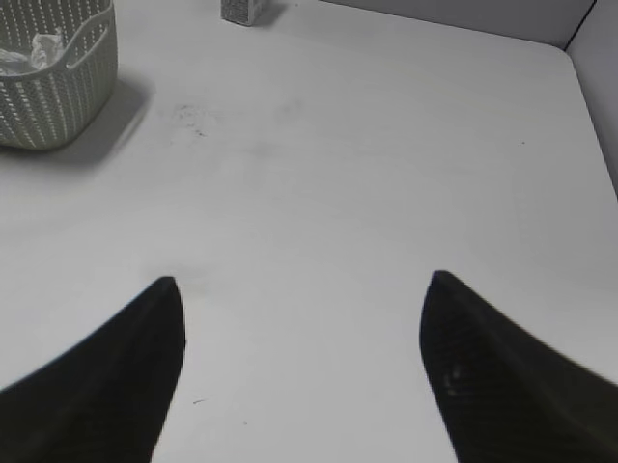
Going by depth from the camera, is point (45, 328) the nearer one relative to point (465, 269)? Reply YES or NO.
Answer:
YES
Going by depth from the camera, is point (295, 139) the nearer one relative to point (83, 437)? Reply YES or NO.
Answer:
NO
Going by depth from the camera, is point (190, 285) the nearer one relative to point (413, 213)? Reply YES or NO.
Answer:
YES
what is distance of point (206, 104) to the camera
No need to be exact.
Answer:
~470 mm
